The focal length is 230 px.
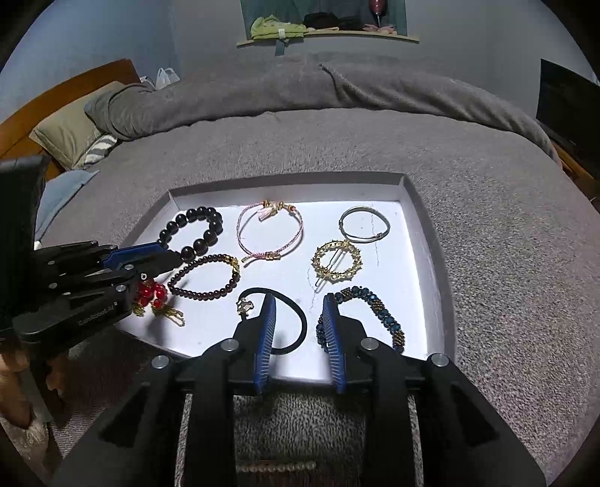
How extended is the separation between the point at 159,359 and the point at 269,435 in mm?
88

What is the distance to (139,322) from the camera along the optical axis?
17.2 centimetres

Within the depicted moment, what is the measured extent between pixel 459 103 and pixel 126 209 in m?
0.814

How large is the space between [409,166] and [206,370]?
32.8 cm

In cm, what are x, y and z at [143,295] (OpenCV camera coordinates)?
(-15.0, 4.8, 18.5)

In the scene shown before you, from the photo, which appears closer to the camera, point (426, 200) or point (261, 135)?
point (426, 200)

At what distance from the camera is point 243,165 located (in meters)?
0.348

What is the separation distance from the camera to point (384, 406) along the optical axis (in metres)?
0.050

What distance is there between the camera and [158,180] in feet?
1.233

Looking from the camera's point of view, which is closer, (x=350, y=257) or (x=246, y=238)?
(x=350, y=257)

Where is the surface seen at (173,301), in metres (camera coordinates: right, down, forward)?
(-0.114, 0.050, 0.186)

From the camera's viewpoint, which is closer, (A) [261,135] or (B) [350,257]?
(B) [350,257]

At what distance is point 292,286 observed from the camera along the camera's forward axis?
179mm

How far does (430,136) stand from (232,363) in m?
0.476

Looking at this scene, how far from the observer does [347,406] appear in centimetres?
11.1

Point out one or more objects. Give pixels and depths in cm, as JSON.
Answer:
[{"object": "grey bed", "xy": [300, 142], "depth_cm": 37.5}, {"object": "white tray", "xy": [420, 210], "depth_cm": 17.6}]

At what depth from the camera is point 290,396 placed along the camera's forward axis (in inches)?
4.77

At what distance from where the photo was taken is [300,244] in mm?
210
